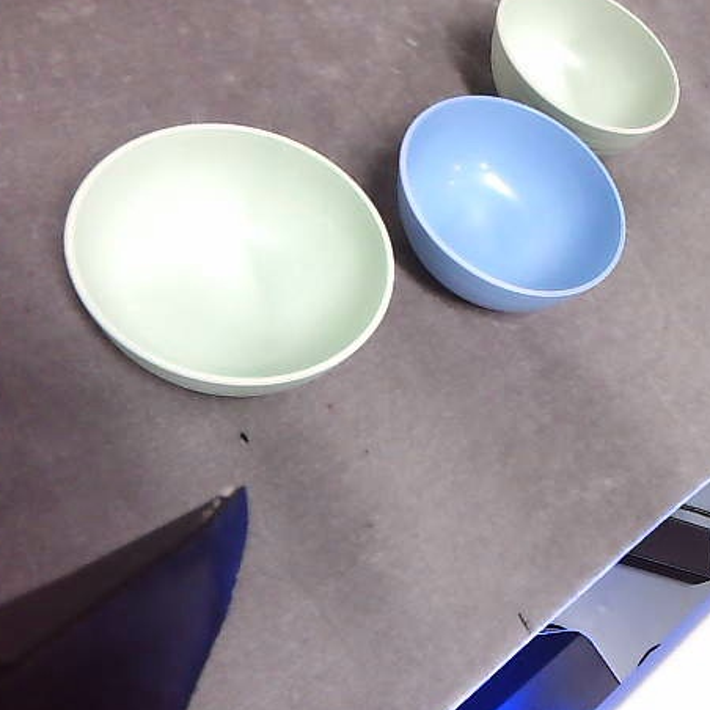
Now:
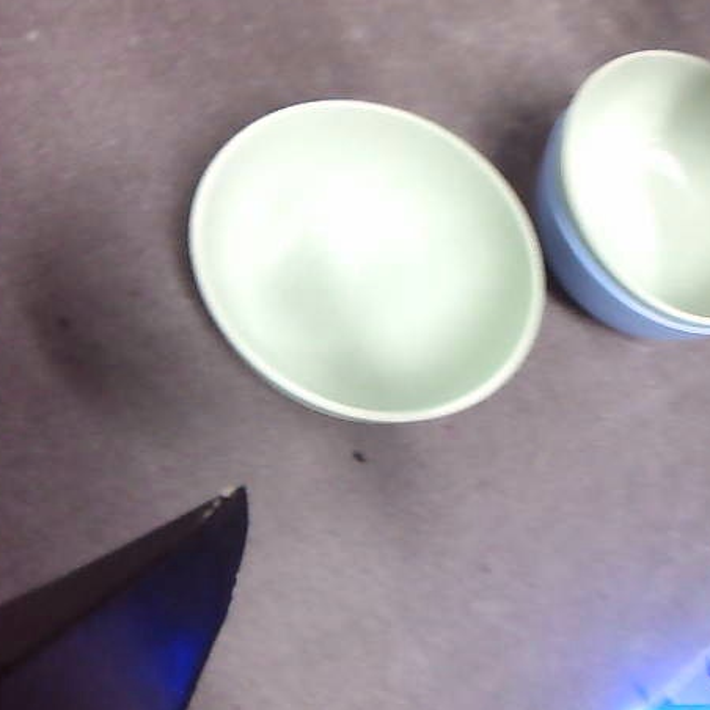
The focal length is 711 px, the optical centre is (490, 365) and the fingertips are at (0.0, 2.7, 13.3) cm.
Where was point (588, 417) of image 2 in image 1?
[462, 388]
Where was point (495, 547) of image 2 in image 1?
[379, 506]
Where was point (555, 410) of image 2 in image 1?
[430, 385]
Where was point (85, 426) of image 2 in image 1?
out of view
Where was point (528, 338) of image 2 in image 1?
[387, 300]
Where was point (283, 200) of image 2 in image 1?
[157, 215]
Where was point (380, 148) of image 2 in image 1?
[244, 163]
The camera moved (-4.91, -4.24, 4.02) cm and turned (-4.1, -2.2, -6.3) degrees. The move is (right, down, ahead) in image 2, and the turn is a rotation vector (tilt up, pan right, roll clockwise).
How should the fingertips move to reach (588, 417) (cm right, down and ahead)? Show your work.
Match in image 1: (462, 388)
Lens distortion: small
Corrected for the turn = (462, 388) rotated by (4.1, 2.2, 6.3) degrees = (490, 335)
Disparity in x = 490 − 588 = -98 px
Pixels from centre = 490 − 490 = 0 px
Depth = (focal length × move right − pixels from centre × move ahead) / disparity = (711 × (-4.91) − 0 × 4.02) / (-98) = (-3491.01 − 0) / (-98) = -3491.01 / (-98) = 35.6 cm
Right of the camera = (x − centre x) × depth / focal length = (588 − 490) × 35.6 / 711 = 4.9 cm
Down from the camera = (y − centre y) × depth / focal length = (417 − 365) × 35.6 / 711 = 2.6 cm
From the fingertips = (right, down, depth) − fingertips = (4.9, 2.6, 35.6) − (0.0, 2.7, 13.3) = (4.9, -0.1, 22.3) cm
Would the fingertips close on that exact spot? no
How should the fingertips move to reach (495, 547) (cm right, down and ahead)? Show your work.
Match in image 1: (379, 506)
Lens distortion: small
Corrected for the turn = (379, 506) rotated by (4.1, 2.2, 6.3) degrees = (396, 442)
Disparity in y = 442 − 547 = -105 px
Pixels from centre = 442 − 365 = 77 px
Depth = (focal length × move down − pixels from centre × move ahead) / disparity = (711 × (-4.24) − 77 × 4.02) / (-105) = (-3014.64 − 309.54) / (-105) = -3324.18 / (-105) = 31.7 cm
Right of the camera = (x − centre x) × depth / focal length = (495 − 490) × 31.7 / 711 = 0.2 cm
Down from the camera = (y − centre y) × depth / focal length = (547 − 365) × 31.7 / 711 = 8.1 cm
From the fingertips = (right, down, depth) − fingertips = (0.2, 8.1, 31.7) − (0.0, 2.7, 13.3) = (0.2, 5.4, 18.4) cm
Would the fingertips close on that exact spot? no
